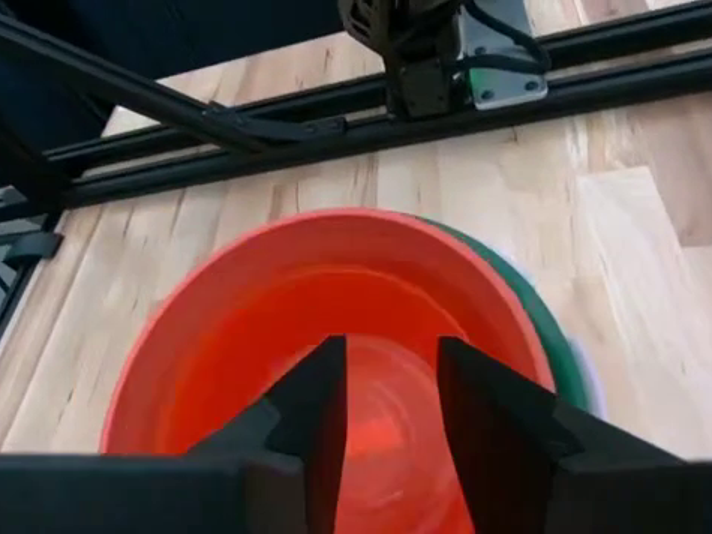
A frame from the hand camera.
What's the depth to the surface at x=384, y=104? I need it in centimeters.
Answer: 40.6 centimeters
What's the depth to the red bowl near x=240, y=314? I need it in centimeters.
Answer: 19.8 centimeters
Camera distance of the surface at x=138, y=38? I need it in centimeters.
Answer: 121.8 centimeters
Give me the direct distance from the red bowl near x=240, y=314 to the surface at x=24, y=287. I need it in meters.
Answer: 0.331 meters
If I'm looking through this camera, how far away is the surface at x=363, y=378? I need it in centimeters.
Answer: 21.2 centimeters
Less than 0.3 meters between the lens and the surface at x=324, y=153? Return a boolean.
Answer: false
